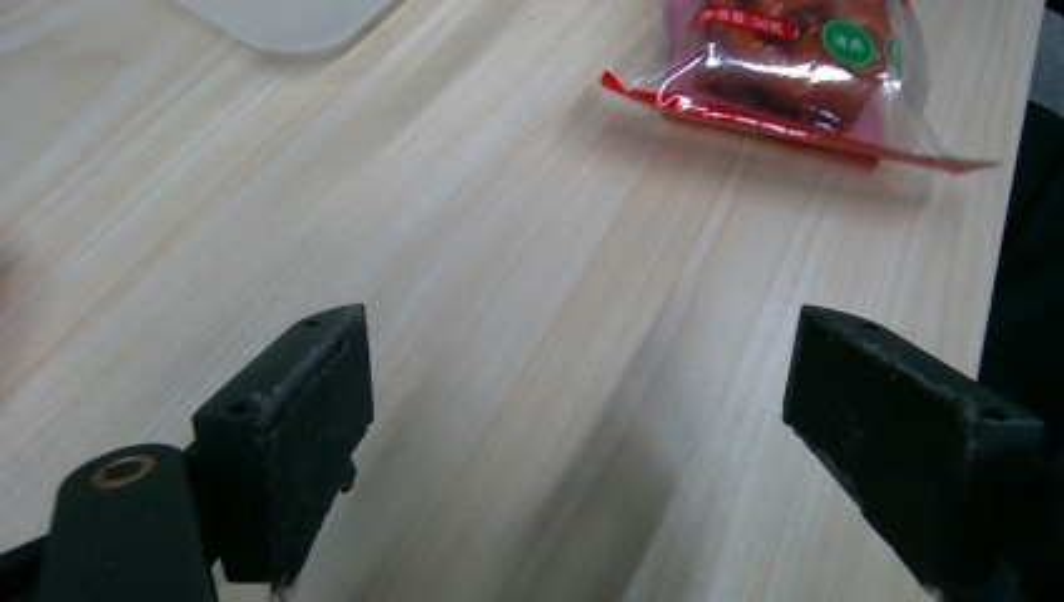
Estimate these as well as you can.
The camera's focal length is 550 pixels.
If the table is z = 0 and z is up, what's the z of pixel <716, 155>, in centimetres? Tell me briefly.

It's 0.0 cm up.

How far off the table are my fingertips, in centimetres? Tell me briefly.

The tips are 1.9 cm up.

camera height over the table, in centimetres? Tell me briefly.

It's 12.3 cm up.

